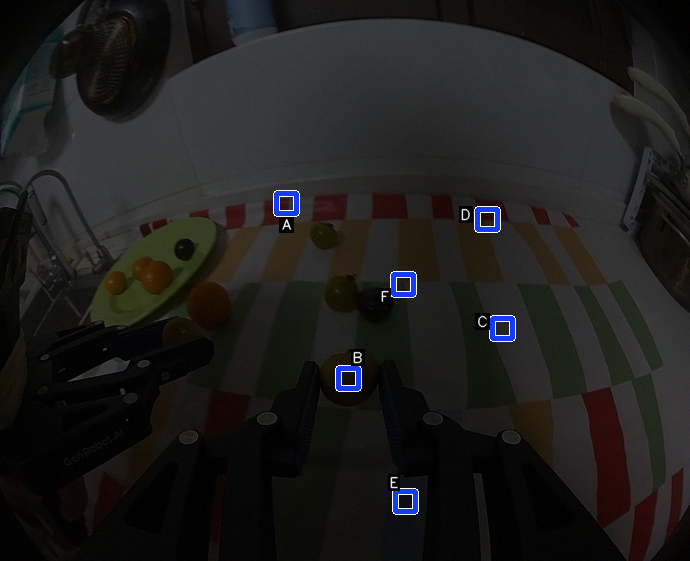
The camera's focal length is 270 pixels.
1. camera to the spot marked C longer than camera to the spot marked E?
Yep.
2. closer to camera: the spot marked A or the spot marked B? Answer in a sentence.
In the comparison between the spot marked A and the spot marked B, the closer to the camera is the spot marked B.
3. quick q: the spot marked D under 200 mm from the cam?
Nope.
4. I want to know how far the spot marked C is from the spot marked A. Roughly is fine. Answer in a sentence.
The straight-line distance between the spot marked C and the spot marked A is 290 mm.
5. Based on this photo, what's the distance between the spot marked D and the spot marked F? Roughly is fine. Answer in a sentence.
The Euclidean distance from the spot marked D to the spot marked F measures 158 mm.
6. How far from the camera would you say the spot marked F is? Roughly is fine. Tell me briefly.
The depth of the spot marked F is 227 mm.
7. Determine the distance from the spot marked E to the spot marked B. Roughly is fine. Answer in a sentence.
Taking depth into account, the spot marked E and the spot marked B are 83 mm apart.
